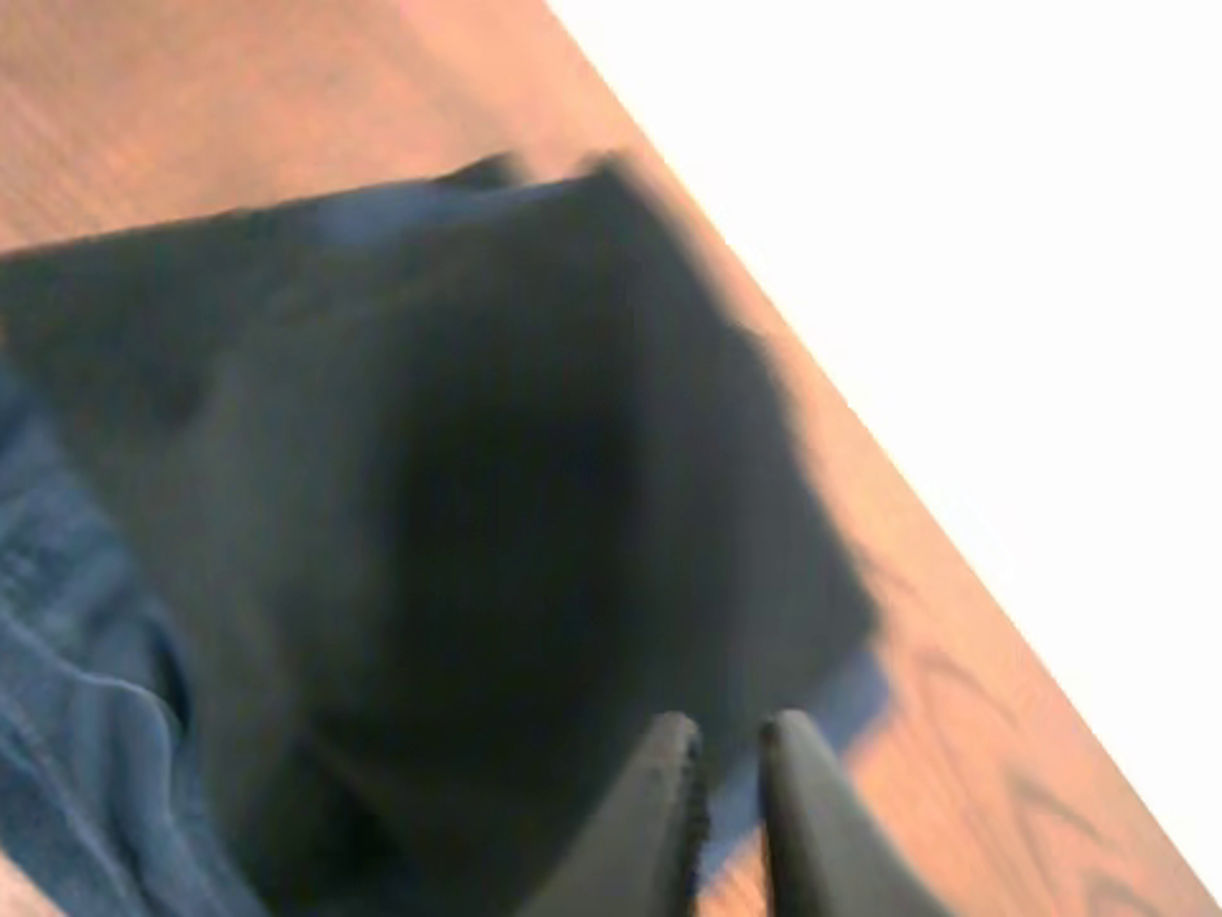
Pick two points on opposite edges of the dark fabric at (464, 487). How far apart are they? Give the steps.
Physical span ≈ 18.0 cm
Endpoints: (177, 617), (757, 355)
Span in the image = √((757 - 177)² + (617 - 355)²) = 636 px
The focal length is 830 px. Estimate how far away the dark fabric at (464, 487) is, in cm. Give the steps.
Distance from the camera = focal length × physical span / span in the image = 830 × 18.0 / 636 = 23.5 cm
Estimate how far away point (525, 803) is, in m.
0.238
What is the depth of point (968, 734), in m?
0.529
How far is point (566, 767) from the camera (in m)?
0.240
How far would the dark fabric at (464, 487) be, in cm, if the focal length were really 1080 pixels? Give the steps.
Distance from the camera = focal length × physical span / span in the image = 1080 × 18.0 / 636 = 30.6 cm
